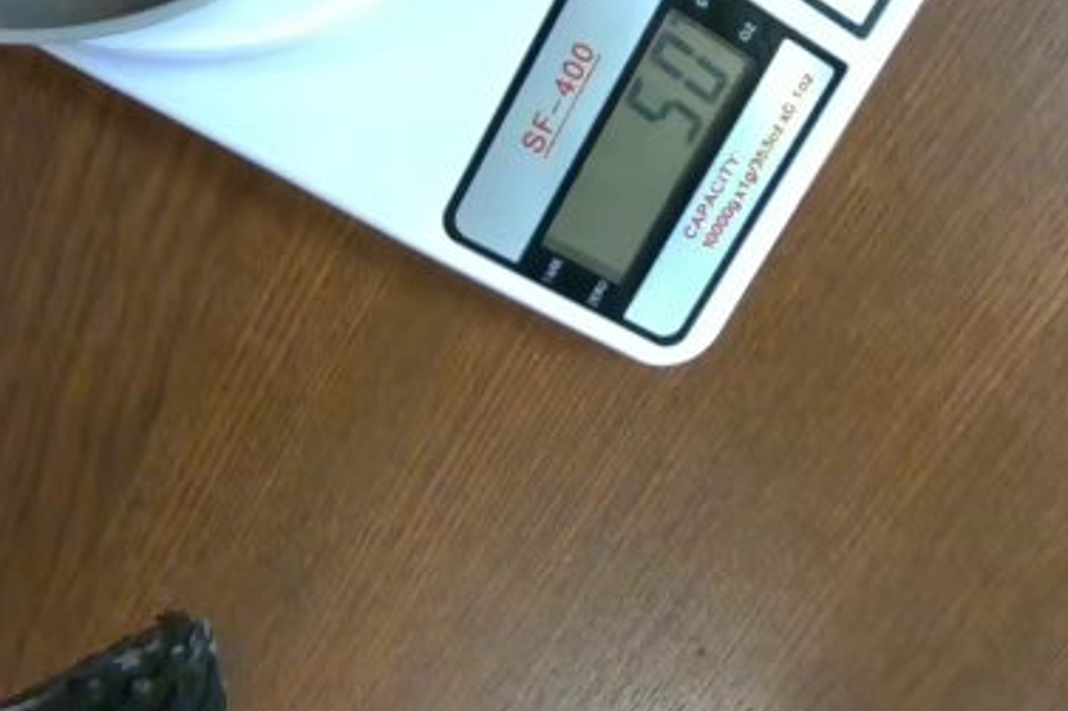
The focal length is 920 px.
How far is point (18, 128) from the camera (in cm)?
19.3
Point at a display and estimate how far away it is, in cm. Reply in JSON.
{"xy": [695, 69], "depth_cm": 17.8}
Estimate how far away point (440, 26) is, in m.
0.168
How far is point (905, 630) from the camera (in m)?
0.239
